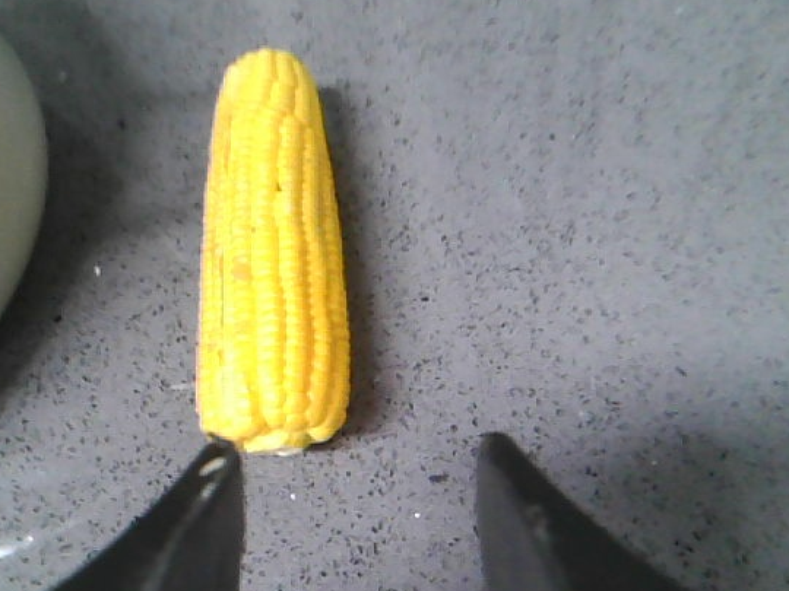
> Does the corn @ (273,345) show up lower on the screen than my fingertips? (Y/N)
N.
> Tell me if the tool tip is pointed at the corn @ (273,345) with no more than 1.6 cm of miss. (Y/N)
N.
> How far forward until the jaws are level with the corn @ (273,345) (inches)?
About 4 in.
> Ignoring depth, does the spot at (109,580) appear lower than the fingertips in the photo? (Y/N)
Y.
